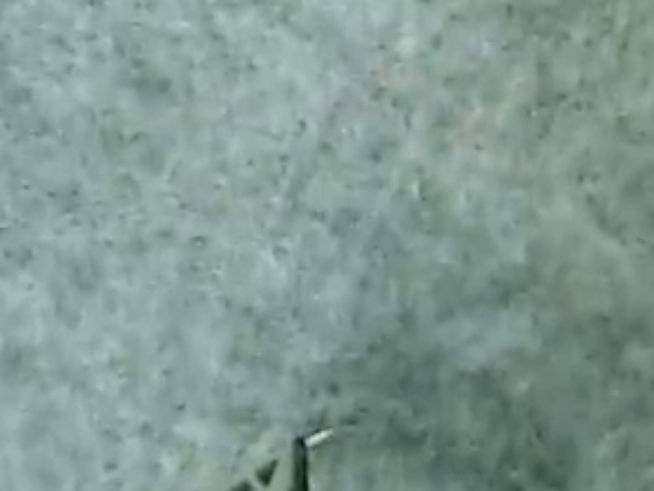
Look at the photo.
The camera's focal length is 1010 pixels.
[request] how far away is pixel (436, 293) from the camera in this shot
Answer in meters. No need to be exact. Number only.
[reply] 0.12
[request] Work out how far pixel (97, 150) is from the camera's viewpoint. Answer in meters. No need to be exact. Number only.
[reply] 0.12
[request] Pixel (474, 88) — depth? Answer in meters. No need to be exact. Number only.
[reply] 0.12
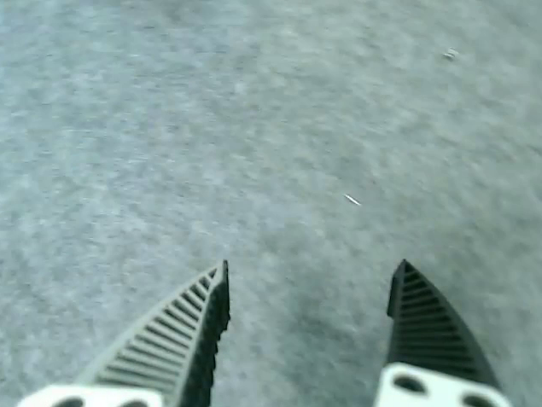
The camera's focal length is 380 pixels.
[request] how far away is pixel (263, 164) from the camera in this shot
Answer in meters. No need to be exact. Number only.
[reply] 0.17
[request] Work out how far pixel (431, 272) is from the camera's viewpoint. Answer in meters. No need to be exact. Number only.
[reply] 0.16
[request] Pixel (259, 292) — depth? Answer in meters. No need to be exact. Number only.
[reply] 0.16
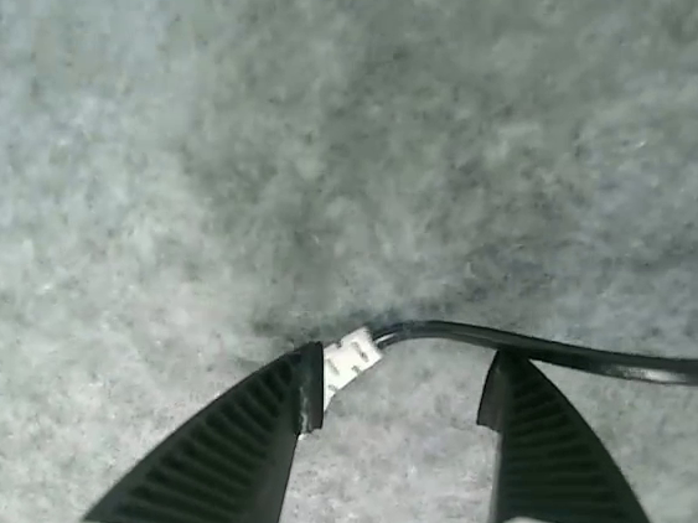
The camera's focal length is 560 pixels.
[request] how far away is pixel (308, 310) from the camera in this shot
Answer in meters. No need to be exact. Number only.
[reply] 0.13
[request] Work out how far pixel (627, 88) is from the camera's viewpoint. Answer in meters. No need to be exact. Number only.
[reply] 0.10
[request] Pixel (260, 403) — depth? Answer in meters. No need to be exact. Number only.
[reply] 0.11
